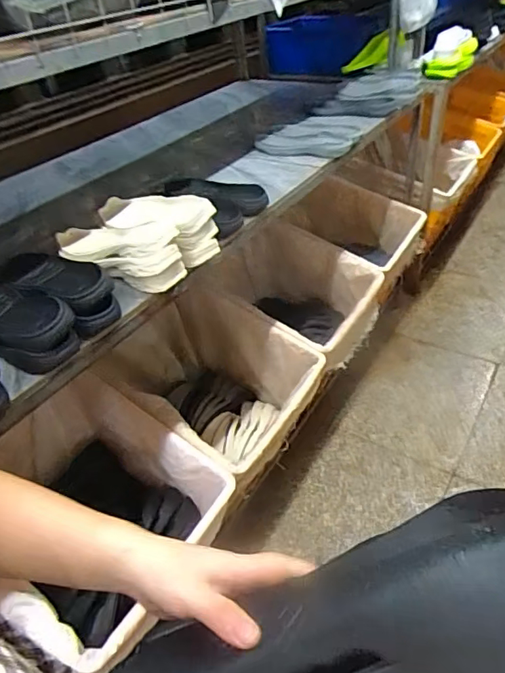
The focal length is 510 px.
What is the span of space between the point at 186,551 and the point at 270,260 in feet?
5.884

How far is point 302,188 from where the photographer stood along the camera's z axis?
1.297m

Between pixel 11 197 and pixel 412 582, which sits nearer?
pixel 412 582

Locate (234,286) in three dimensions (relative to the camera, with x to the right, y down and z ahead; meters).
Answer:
(-0.068, -0.189, 1.908)

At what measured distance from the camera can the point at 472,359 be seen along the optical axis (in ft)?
6.912

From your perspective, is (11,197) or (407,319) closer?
(11,197)

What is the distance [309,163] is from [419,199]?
1029 millimetres

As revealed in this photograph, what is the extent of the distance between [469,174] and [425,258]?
442 millimetres

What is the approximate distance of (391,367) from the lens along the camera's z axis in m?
2.100

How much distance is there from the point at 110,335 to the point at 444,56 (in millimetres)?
1747

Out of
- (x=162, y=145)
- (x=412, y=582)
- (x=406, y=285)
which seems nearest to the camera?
(x=412, y=582)

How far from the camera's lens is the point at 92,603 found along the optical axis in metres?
1.143

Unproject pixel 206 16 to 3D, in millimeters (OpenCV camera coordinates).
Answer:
(-91, -636, 1005)

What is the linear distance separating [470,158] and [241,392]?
1.829m

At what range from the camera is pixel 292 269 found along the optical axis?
6.582 ft

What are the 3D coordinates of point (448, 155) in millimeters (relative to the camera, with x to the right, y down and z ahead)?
(979, -900, 2521)

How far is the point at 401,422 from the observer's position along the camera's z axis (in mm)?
1816

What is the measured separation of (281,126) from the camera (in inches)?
63.94

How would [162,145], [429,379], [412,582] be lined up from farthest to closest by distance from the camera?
[429,379], [162,145], [412,582]

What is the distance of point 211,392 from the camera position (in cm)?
167.4

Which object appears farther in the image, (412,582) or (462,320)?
(462,320)

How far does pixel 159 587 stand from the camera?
0.346 m

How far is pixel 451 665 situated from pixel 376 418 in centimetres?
165.6
